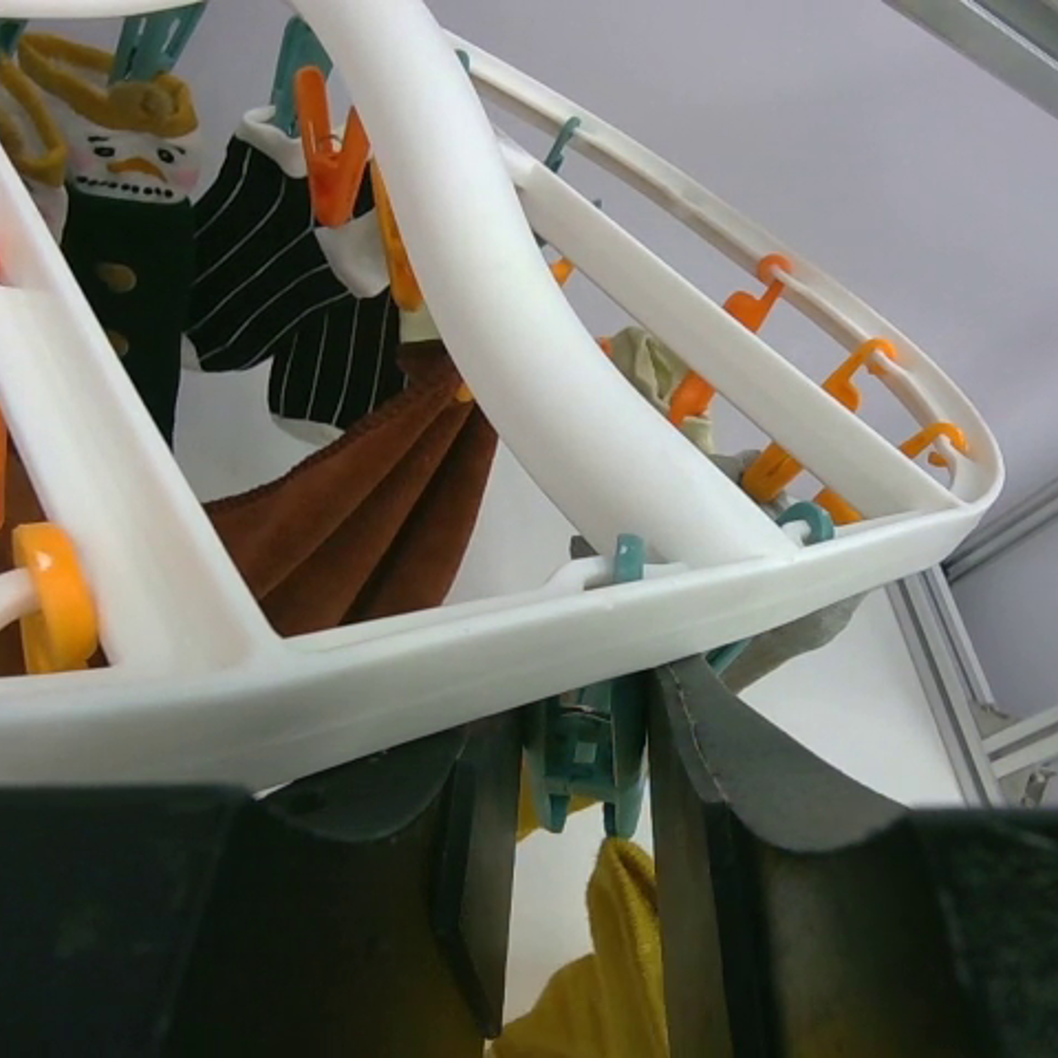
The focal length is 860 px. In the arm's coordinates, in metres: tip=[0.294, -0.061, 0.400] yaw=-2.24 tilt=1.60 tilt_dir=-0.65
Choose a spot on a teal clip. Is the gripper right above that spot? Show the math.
Teal clip: pixel (600, 715)
Spot straight below the gripper: (583, 641)
Offset right in the picture ≈ -0.003 m
Offset up in the picture ≈ -0.020 m
Picture right, in the arm's axes = (cos(yaw), sin(yaw)) = (cos(-2.24), sin(-2.24)) = (-0.620, -0.784)
Picture up, in the arm's axes = (-sin(yaw), cos(yaw)) = (0.784, -0.620)
Move = offset right × picture right + offset up × picture up = -0.003 × (-0.620, -0.784) + (-0.020) × (0.784, -0.620) = (-0.014, 0.015) m
Target = tip + move = (0.294, -0.061) + (-0.014, 0.015) = (0.280, -0.046) m
Distance to move = √((-0.014)² + 0.015²) = 0.021 m
Lined up (within 0.02 m)? 0.021 ≥ 0.02, so no
